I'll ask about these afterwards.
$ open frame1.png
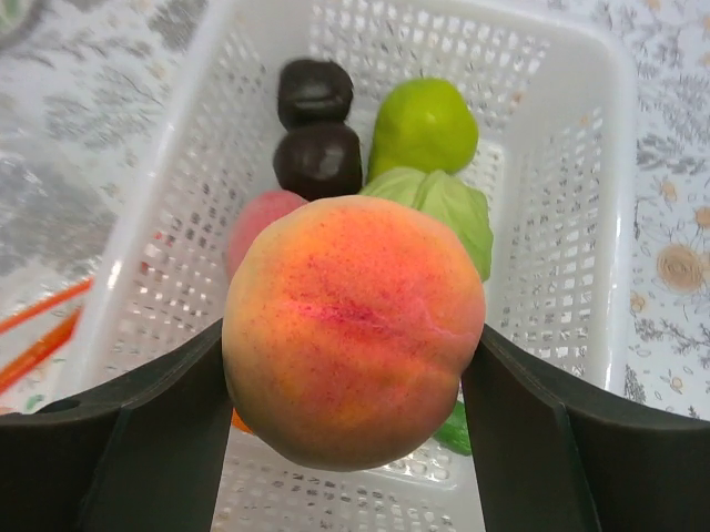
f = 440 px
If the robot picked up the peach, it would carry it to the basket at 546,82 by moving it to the right in the frame.
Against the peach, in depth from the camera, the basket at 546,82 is farther.
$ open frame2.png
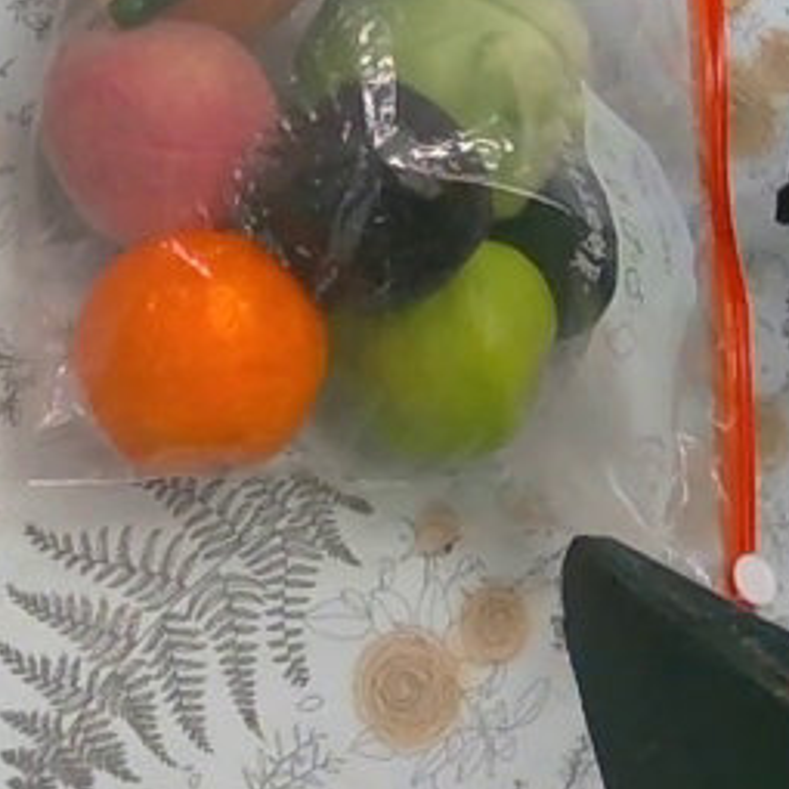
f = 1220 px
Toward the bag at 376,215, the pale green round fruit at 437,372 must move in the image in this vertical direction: up.
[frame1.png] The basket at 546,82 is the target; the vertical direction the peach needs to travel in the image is up.
